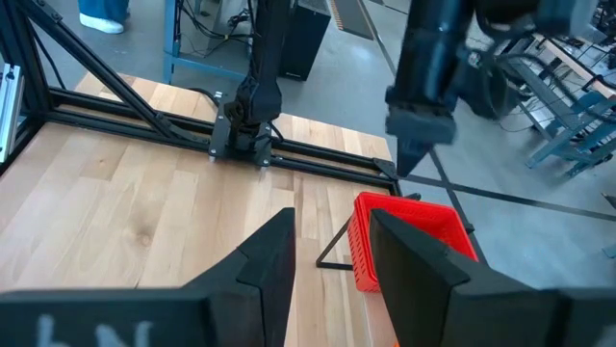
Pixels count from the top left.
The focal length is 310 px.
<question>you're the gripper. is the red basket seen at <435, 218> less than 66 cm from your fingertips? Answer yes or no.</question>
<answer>yes</answer>
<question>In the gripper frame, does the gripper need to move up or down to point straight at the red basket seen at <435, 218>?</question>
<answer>down</answer>
